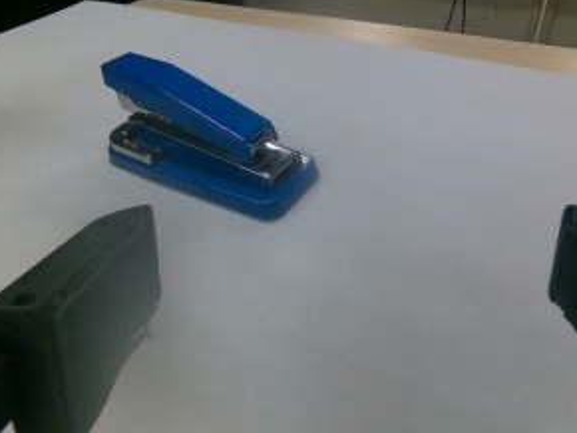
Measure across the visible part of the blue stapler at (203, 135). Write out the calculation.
Real span: about 5.7 cm
Opposite edges: (182, 190), (220, 94)
Span in pixels = sqrt((220 - 182)^2 + (190 - 94)^2) = 103 px
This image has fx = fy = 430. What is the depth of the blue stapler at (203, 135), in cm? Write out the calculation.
Depth = focal length * real span / span in pixels = 430 * 5.7 / 103 = 23.8 cm
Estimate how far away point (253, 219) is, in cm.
22.4
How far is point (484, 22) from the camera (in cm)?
132.4
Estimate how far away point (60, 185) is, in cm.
26.0
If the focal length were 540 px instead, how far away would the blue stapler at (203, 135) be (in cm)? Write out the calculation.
Depth = focal length * real span / span in pixels = 540 * 5.7 / 103 = 29.9 cm
